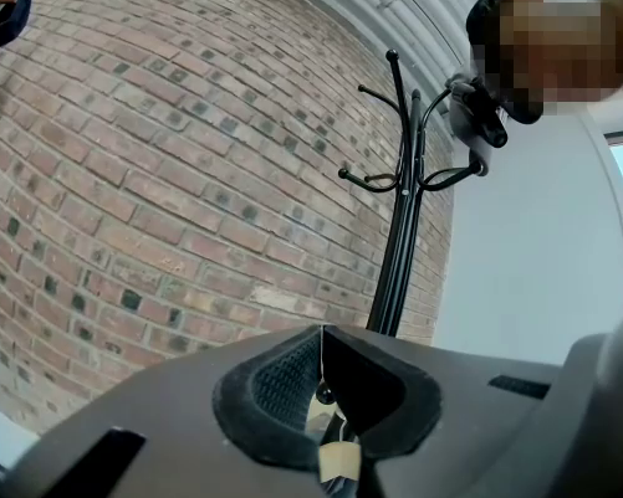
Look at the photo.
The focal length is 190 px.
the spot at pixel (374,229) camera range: 66.9 centimetres
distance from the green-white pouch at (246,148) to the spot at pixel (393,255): green-white pouch not found
